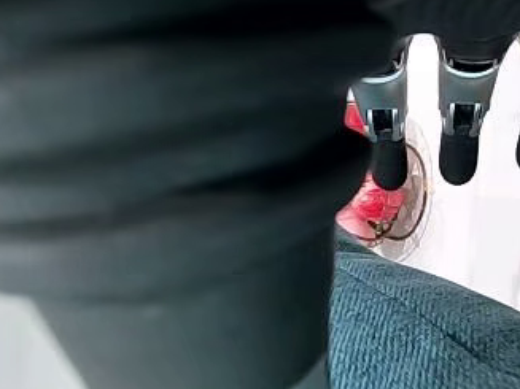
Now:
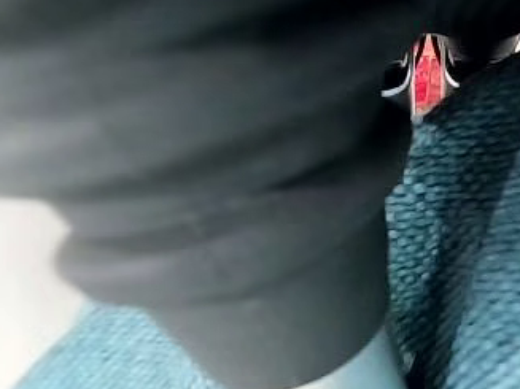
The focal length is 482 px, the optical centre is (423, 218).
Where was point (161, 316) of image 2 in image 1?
on the gripper
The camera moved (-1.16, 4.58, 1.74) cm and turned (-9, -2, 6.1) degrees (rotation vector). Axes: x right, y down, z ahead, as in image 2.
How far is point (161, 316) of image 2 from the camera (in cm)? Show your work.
In image 1: it moves with the camera, so can't triangulate
Depth by eye: about 6.6 cm
